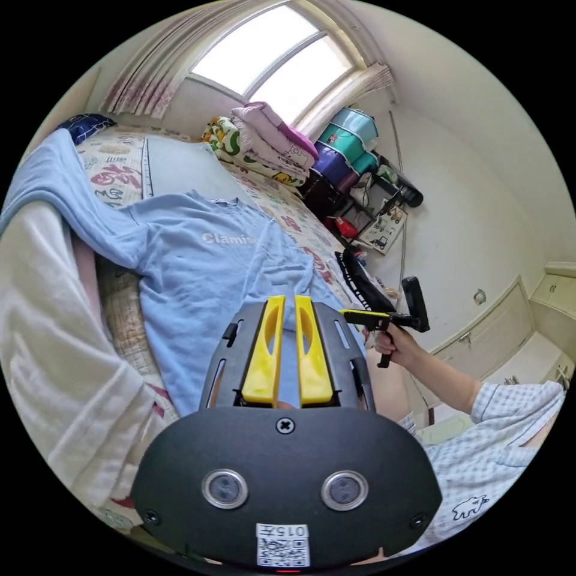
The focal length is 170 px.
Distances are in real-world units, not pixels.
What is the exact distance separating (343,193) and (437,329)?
235.2 cm

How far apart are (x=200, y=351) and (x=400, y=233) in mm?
2653

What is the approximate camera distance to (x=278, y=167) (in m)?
1.182

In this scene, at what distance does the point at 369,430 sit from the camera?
0.139 feet

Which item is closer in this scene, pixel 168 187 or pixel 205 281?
pixel 205 281

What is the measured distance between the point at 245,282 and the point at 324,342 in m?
0.316

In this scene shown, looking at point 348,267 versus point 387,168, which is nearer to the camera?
point 348,267

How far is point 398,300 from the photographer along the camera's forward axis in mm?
2081

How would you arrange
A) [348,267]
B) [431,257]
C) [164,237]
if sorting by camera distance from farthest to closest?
[431,257] → [348,267] → [164,237]

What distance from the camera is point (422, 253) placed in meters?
1.871

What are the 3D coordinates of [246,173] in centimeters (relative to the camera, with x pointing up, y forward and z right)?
(92.9, 108.7, -32.9)

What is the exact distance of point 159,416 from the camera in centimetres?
14.2

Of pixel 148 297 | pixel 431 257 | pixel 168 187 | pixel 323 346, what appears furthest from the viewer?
pixel 431 257

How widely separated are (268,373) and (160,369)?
8.56 inches

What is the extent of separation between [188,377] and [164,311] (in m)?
0.114

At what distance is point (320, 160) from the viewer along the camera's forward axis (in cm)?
162.5

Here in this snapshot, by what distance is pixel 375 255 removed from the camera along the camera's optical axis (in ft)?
7.427

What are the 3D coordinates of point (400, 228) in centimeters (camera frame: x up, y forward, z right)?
(92.9, 198.5, 157.6)

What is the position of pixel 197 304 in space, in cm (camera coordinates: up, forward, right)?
(-1.8, 26.5, -15.9)

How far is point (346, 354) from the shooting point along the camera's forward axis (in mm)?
77

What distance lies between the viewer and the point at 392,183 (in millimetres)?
1648

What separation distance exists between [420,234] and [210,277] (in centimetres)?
261.7

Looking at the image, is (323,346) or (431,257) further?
(431,257)
